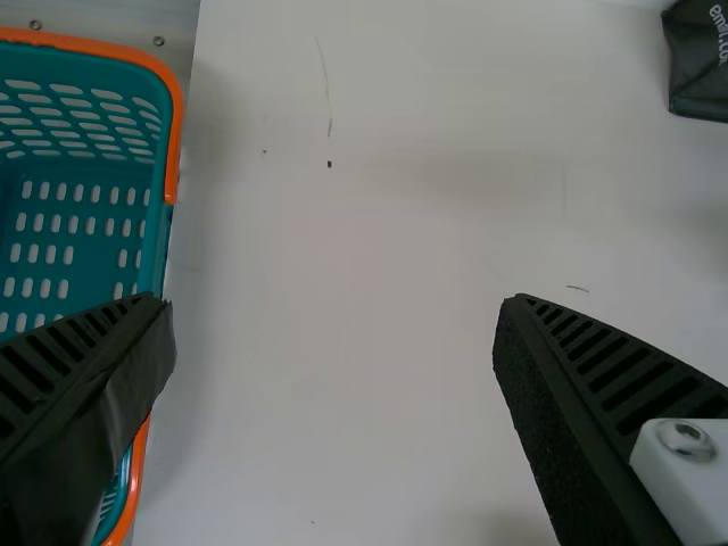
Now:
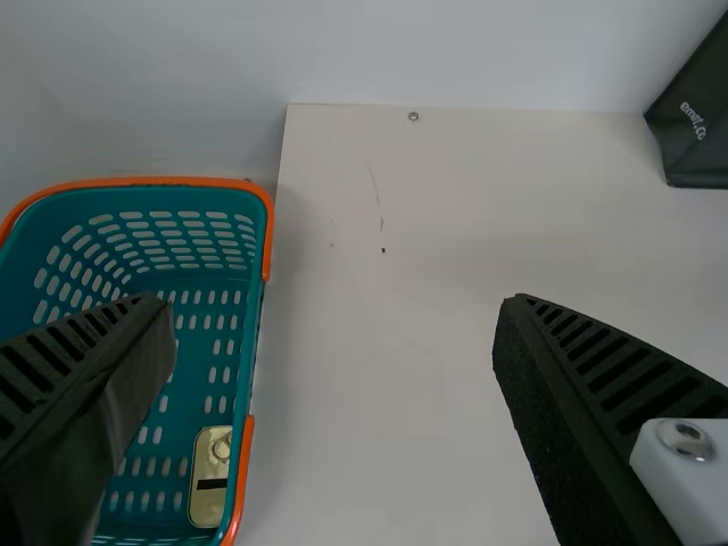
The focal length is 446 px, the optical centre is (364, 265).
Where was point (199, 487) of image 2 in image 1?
hidden
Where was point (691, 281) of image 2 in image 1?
[667, 229]
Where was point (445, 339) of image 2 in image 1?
[392, 279]
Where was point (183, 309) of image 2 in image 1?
[78, 209]
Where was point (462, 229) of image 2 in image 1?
[427, 142]
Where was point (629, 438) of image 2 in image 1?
on the gripper
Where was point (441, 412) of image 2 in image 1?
[380, 363]
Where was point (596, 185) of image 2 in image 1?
[590, 103]
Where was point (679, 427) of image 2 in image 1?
on the gripper
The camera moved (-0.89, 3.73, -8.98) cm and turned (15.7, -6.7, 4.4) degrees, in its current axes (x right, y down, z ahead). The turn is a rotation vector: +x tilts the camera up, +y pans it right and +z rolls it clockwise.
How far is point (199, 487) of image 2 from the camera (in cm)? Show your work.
Match in image 1: hidden, so can't triangulate
Estimated depth: about 47.2 cm
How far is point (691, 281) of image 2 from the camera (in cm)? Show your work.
Match in image 1: (667, 229)
Lens distortion: small
Without the rotation = (667, 229) rotated by (-15.7, 6.7, -4.4) degrees = (754, 327)
Shift in x = 754 - 691 = 63 px
Pixels from centre = 754 - 364 = 390 px
Depth = (focal length * move right - pixels from centre * move ahead) / shift = (446 * (-0.89) - 390 * (-8.98)) / 63 = (-396.94 - (-3502.2)) / 63 = 3105.26 / 63 = 49.3 cm
